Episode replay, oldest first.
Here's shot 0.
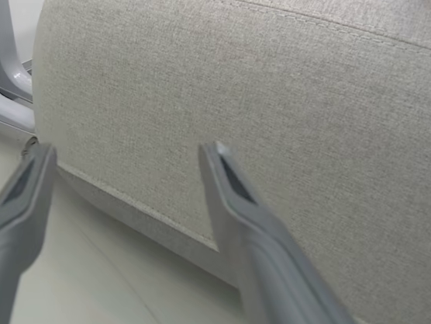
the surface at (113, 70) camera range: 31.5 cm
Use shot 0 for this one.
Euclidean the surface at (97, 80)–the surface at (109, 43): 3.8 cm
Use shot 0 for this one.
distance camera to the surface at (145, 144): 33.9 cm
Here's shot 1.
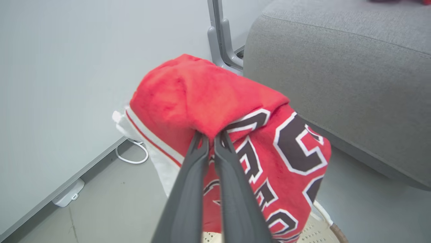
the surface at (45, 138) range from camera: 39.0 cm
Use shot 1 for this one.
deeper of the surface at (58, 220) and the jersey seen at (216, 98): the surface at (58, 220)
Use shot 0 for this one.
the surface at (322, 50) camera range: 26.1 cm
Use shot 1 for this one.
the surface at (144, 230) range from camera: 43.3 cm
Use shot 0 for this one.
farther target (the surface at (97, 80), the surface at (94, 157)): the surface at (94, 157)
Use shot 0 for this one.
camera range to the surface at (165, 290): 46.4 cm
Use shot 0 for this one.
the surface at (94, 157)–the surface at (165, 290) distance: 18.9 cm
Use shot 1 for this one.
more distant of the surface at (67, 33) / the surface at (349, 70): the surface at (67, 33)
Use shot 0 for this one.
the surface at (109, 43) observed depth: 30.6 cm
